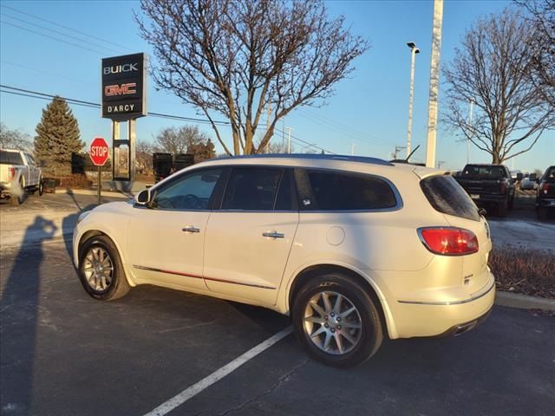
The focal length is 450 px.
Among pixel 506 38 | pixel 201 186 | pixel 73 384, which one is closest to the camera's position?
pixel 73 384

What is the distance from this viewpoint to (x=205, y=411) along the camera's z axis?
3064 mm

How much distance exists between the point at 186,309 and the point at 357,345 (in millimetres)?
2253

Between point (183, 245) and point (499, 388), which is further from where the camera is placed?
point (183, 245)

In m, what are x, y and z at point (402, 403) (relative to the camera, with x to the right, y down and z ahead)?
(0.90, 1.41, 3.25)

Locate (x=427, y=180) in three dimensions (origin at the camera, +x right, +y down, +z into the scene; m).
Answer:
(1.27, -0.23, 3.82)

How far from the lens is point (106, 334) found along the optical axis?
437 centimetres

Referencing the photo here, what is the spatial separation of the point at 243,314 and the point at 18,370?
2.23 meters

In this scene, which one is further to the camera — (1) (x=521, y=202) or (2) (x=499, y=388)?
(1) (x=521, y=202)

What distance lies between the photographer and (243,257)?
13.8ft

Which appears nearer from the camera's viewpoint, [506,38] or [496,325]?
[496,325]

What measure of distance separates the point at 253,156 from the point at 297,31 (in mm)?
10401

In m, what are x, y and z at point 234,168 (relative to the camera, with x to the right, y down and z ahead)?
(-0.44, -0.40, 4.57)

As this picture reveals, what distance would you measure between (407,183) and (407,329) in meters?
1.18

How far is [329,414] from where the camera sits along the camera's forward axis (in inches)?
121

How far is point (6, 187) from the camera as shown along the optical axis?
15711 mm

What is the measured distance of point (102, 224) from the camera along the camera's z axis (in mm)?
5312

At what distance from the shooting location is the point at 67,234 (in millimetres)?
10375

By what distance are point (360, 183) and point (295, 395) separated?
179 centimetres

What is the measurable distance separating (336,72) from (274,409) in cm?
1366

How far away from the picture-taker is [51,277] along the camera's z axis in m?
6.46

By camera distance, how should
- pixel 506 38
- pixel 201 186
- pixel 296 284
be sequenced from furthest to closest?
pixel 506 38 > pixel 201 186 > pixel 296 284

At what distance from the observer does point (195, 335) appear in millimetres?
4395
